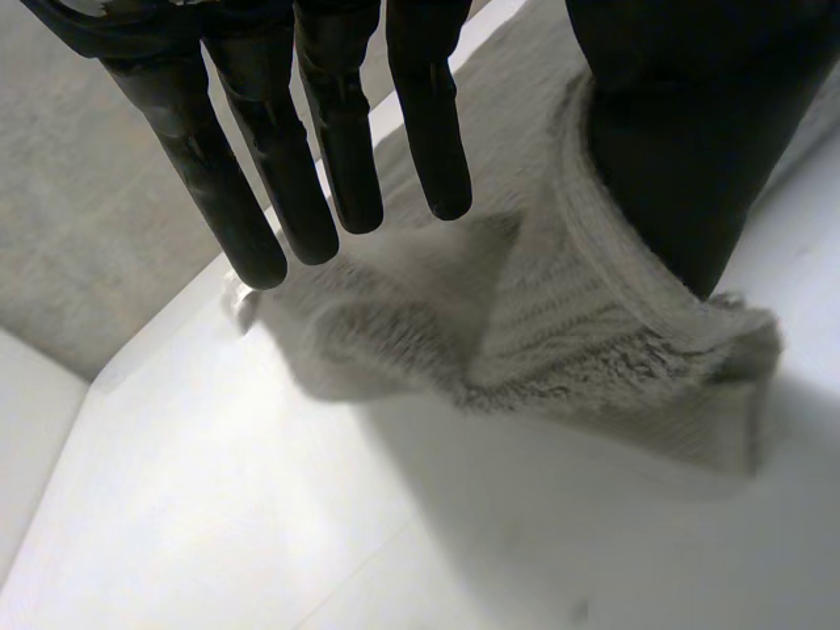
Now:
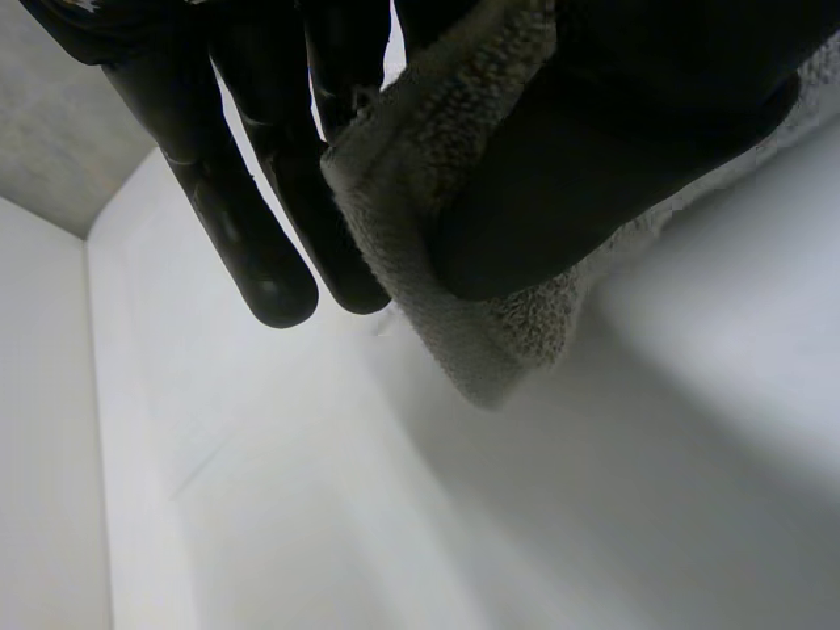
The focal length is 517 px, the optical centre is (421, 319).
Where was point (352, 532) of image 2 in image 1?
out of view
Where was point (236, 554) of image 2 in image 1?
out of view
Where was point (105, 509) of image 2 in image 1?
out of view
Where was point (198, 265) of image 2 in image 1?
[163, 443]
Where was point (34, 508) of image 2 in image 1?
out of view
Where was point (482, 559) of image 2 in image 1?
out of view
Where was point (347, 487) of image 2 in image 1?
out of view
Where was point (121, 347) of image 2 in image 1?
[44, 550]
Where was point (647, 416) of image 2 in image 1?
out of view
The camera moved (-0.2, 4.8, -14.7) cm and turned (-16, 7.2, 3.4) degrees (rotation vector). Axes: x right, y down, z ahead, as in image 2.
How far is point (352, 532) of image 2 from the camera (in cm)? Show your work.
Same point in image 1: out of view, so can't triangulate
Depth ~ 24.9 cm
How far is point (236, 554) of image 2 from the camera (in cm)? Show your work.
Same point in image 1: out of view, so can't triangulate
Depth ~ 28.7 cm
